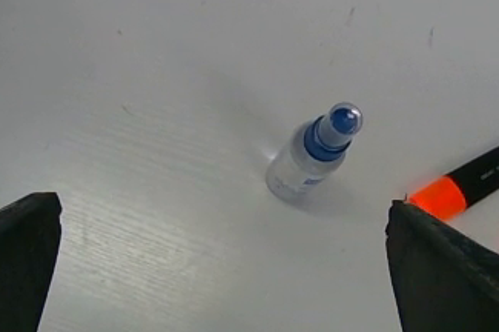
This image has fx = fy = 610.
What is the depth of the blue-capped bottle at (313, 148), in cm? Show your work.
True size ≈ 2.9 cm
Opposite edges: (297, 132), (335, 170)
Apparent size = √((335 - 297)² + (170 - 132)²) = 54 px
Depth = focal length × true size / apparent size = 610 × 2.9 / 54 = 32.8 cm
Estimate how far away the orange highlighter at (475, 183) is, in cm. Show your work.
True size ≈ 2.6 cm
Opposite edges: (465, 165), (484, 198)
Apparent size = √((484 - 465)² + (198 - 165)²) = 38 px
Depth = focal length × true size / apparent size = 610 × 2.6 / 38 = 41.7 cm
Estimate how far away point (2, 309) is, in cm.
11.6
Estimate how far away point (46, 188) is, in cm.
38.4
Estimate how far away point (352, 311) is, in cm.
39.2
